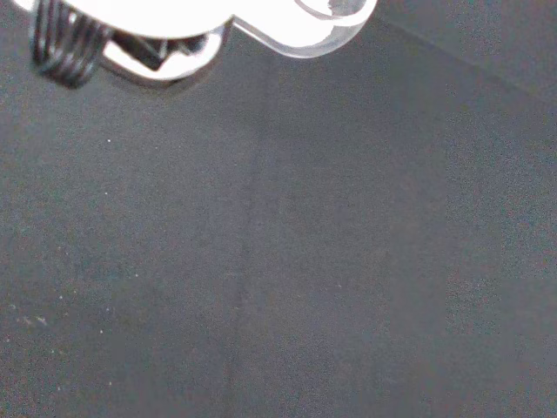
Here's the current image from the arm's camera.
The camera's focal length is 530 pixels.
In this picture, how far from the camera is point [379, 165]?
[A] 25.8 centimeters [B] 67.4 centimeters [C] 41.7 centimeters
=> C
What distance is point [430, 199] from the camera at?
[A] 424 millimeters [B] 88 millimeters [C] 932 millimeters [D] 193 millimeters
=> A
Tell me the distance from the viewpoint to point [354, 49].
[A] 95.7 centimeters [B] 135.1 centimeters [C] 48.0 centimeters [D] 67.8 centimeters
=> C
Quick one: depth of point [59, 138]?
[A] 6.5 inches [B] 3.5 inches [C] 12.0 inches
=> C
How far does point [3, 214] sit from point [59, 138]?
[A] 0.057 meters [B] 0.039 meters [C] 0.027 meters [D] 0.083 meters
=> A
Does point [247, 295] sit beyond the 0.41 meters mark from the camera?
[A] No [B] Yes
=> A
